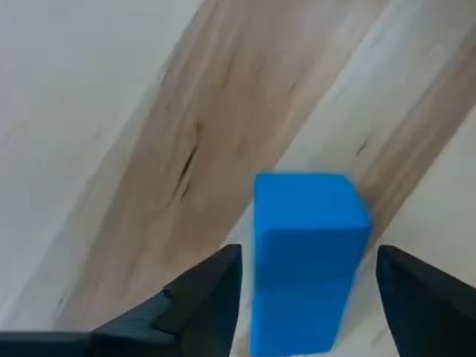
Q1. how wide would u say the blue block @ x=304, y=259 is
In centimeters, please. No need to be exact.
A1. 3

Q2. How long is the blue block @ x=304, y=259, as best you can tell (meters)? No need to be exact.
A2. 0.06

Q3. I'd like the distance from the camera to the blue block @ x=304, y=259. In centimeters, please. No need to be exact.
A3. 10

